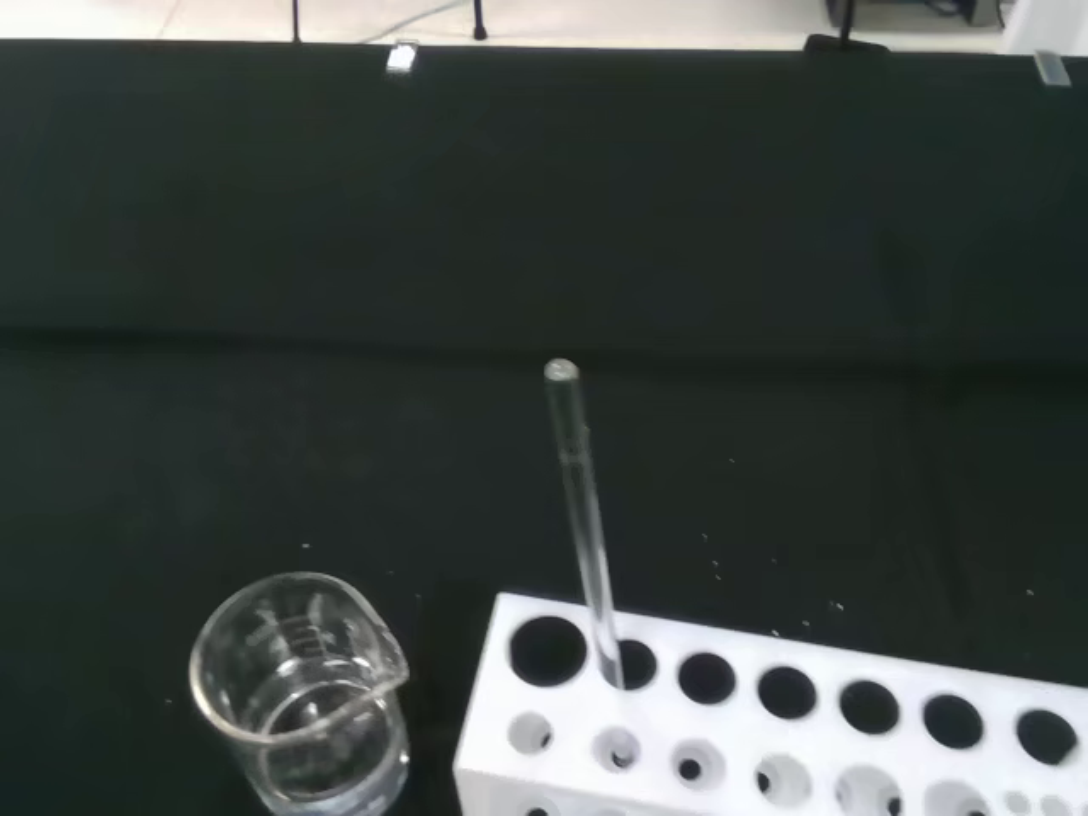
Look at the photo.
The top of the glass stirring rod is 24.8 centimeters above the table.
